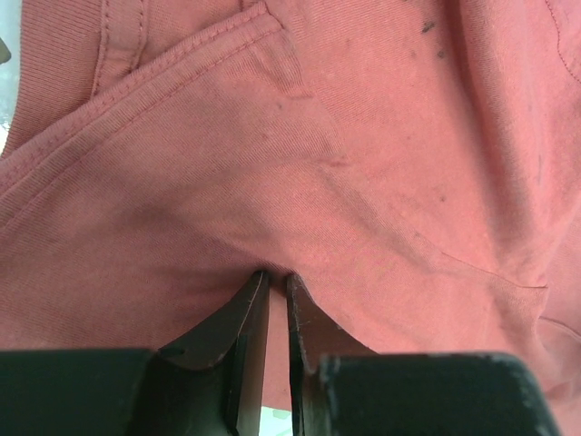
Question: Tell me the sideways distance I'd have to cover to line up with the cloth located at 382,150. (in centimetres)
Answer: Approximately 4.7 centimetres to the right.

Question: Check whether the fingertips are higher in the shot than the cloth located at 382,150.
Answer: No.

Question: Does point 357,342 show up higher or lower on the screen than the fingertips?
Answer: In the picture, point 357,342 appears lower than the fingertips.

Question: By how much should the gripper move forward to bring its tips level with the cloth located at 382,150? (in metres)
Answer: 0.047 metres or so.

